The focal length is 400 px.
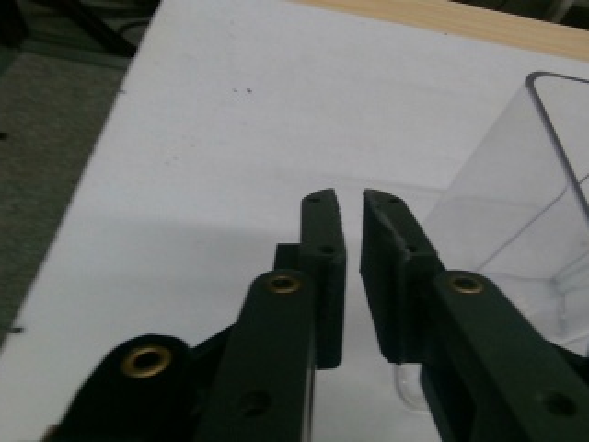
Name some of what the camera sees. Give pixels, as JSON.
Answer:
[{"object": "clear box", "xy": [577, 175]}]

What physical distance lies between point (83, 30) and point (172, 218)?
1073 mm

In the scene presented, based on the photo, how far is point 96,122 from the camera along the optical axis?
954 millimetres

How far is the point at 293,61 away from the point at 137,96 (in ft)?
0.311

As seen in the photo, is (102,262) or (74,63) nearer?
(102,262)

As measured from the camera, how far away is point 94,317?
148mm

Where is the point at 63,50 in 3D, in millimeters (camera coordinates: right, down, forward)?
(-590, -437, 1061)

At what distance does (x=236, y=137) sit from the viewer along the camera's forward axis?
20.6 cm

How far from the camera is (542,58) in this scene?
0.995 ft

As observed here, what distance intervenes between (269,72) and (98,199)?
4.80 inches

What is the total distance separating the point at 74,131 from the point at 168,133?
2.832 ft

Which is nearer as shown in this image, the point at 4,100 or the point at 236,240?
the point at 236,240

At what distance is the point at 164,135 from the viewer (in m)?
0.199

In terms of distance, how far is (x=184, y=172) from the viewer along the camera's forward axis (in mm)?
189

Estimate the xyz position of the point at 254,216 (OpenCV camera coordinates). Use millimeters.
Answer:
(-17, -2, 181)

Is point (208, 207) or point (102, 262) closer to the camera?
point (102, 262)

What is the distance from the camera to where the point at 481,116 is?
0.249 metres

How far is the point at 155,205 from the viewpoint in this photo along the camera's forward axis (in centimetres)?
17.7
